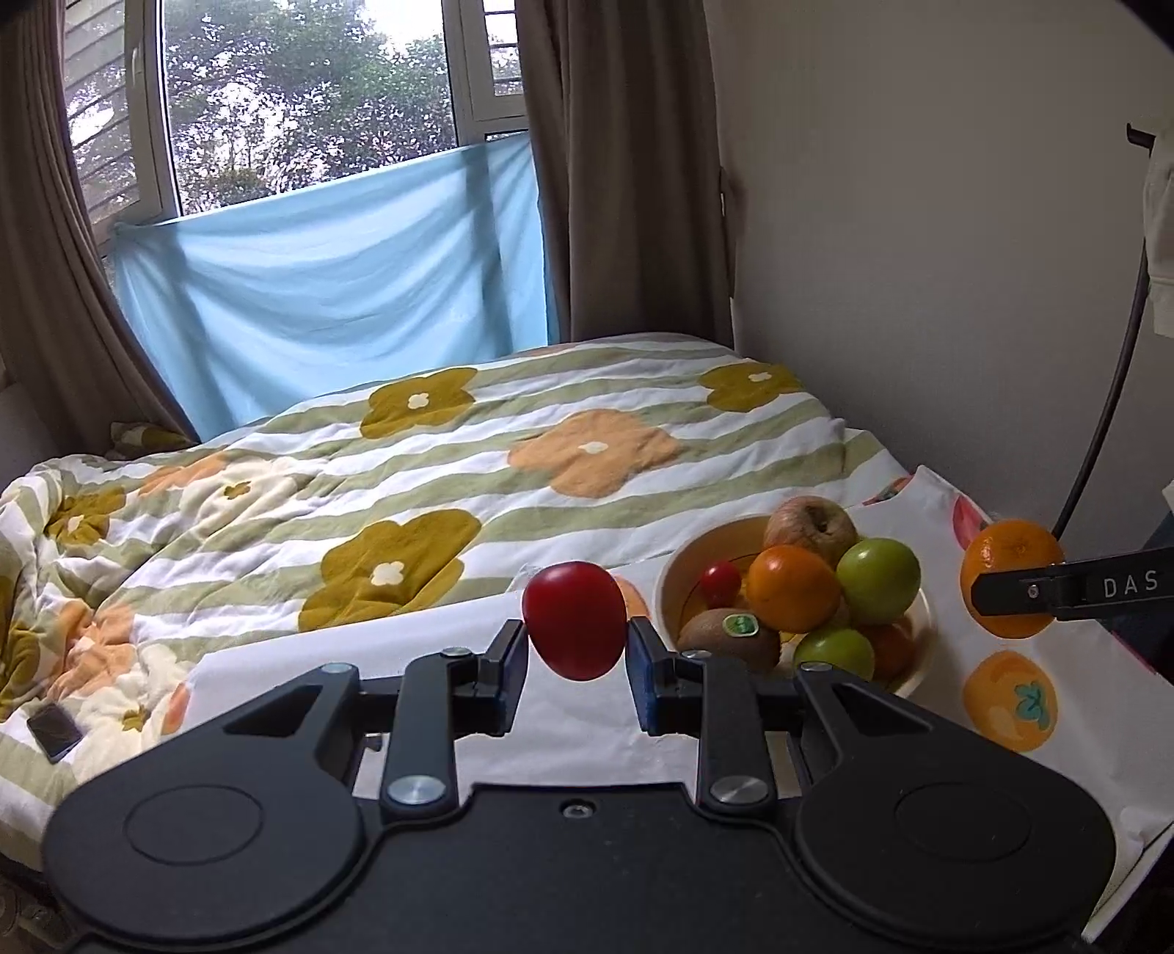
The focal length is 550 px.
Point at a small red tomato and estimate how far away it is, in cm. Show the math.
Position in the image: (574, 621)
Edge pixels: (564, 563), (588, 680)
Size in pixels = √((588 - 564)² + (680 - 563)²) = 119 px
Real size ≈ 3.3 cm
Distance from the camera = focal length · real size / size in pixels = 550 · 3.3 / 119 = 15.3 cm
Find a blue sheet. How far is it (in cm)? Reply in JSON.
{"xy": [331, 287], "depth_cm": 136.0}
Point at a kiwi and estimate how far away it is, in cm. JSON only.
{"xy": [727, 637], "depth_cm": 31.5}
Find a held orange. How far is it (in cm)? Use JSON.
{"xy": [1008, 546], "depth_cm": 18.6}
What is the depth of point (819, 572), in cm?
30.5
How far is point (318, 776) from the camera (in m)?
0.060
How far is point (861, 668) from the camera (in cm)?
27.6
